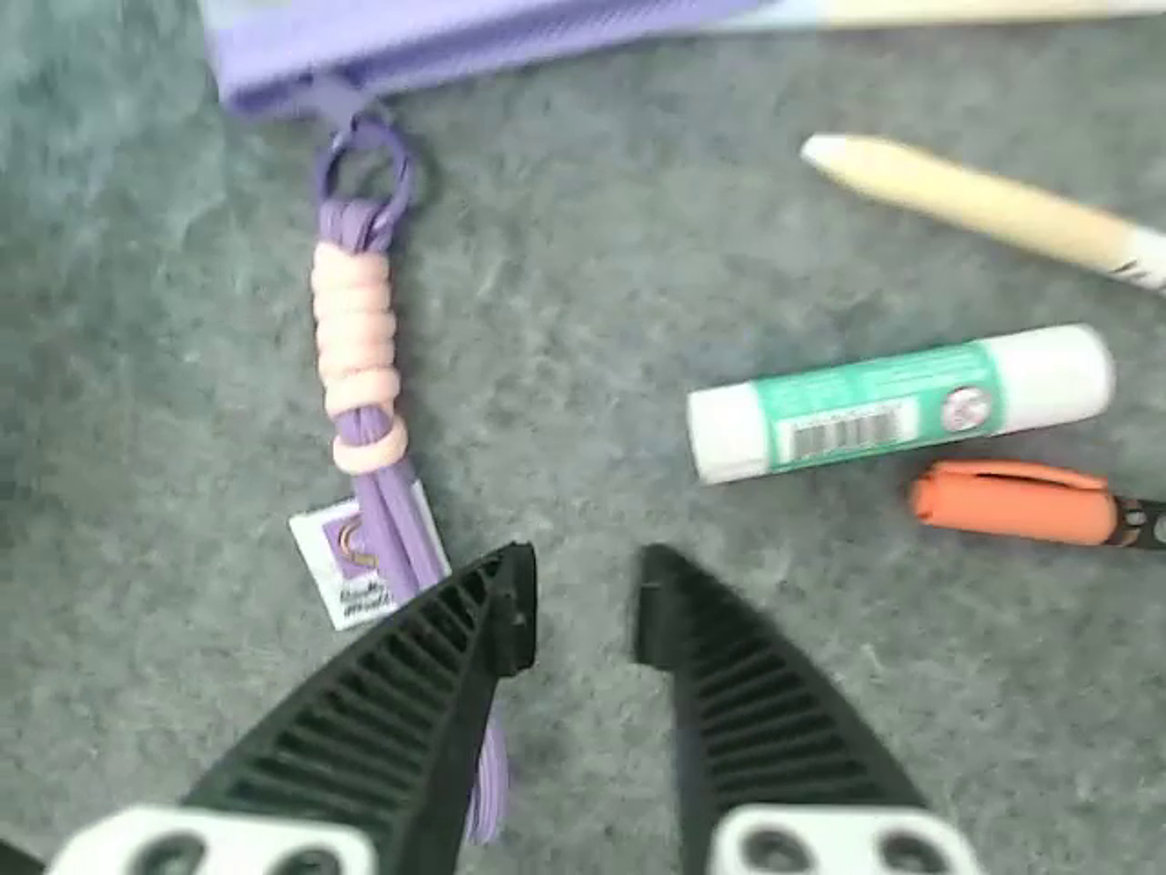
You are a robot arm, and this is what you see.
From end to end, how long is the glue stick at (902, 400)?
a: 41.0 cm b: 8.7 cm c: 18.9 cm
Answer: b
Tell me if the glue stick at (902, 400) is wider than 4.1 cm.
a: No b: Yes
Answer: a
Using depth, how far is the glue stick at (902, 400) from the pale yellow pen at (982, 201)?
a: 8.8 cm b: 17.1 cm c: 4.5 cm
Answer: c
